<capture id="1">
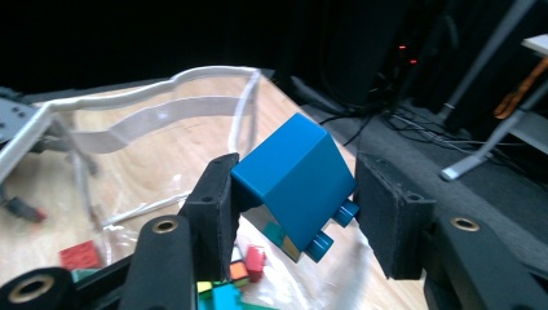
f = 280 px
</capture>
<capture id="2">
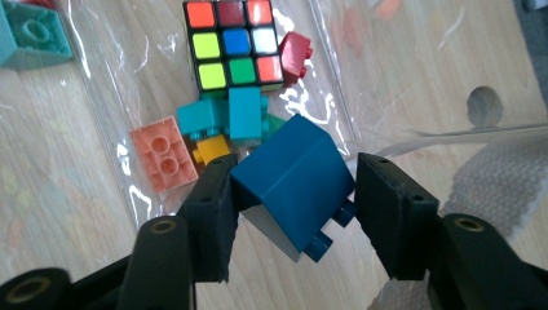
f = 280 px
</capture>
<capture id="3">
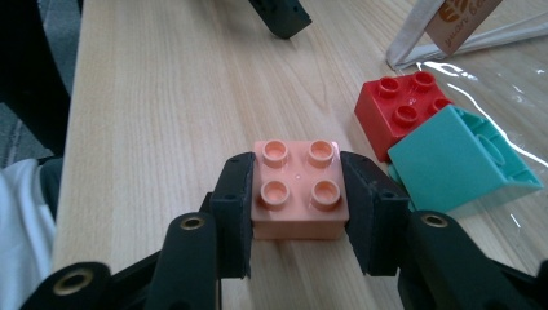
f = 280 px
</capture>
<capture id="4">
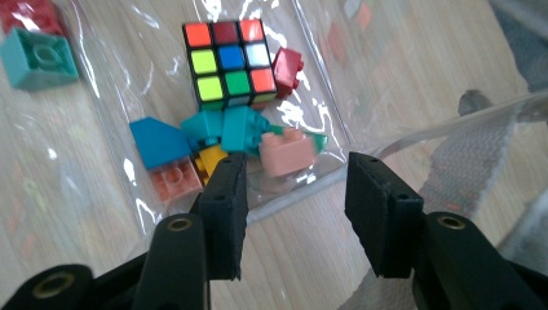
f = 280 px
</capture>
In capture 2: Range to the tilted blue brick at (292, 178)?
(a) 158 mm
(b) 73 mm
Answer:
(b)
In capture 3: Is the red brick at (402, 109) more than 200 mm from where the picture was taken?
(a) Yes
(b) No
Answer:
(b)
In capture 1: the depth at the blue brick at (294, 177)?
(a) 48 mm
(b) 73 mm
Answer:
(b)
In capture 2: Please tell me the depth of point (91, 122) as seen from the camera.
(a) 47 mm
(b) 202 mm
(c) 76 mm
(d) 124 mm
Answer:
(b)
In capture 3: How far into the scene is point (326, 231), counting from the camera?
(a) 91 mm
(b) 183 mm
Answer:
(a)
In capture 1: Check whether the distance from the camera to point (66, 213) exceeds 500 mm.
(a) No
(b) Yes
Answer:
(a)
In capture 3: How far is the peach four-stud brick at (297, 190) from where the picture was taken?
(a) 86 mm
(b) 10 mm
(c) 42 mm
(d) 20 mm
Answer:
(a)
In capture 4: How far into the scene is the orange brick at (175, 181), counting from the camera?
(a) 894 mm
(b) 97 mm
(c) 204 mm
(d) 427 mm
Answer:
(c)
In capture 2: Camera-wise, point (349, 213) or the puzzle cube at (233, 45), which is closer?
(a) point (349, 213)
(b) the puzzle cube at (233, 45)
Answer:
(a)
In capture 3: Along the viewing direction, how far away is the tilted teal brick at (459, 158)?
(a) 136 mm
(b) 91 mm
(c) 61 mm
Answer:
(b)
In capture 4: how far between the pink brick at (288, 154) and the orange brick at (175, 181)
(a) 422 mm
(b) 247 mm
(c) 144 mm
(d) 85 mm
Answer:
(d)
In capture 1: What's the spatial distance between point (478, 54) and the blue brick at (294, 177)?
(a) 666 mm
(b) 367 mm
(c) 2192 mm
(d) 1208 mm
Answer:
(c)
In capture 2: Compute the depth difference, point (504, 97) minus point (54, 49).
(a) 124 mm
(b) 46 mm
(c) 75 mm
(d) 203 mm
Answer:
(a)
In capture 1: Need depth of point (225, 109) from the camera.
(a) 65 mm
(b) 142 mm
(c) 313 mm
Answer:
(c)
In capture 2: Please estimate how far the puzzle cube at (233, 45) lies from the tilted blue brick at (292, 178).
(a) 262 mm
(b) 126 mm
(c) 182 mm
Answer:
(b)
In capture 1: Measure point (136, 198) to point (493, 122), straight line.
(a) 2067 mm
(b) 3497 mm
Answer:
(a)
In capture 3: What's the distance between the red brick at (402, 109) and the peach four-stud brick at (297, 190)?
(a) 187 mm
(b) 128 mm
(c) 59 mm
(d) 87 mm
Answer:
(c)
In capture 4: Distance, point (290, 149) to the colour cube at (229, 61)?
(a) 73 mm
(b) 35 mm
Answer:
(a)
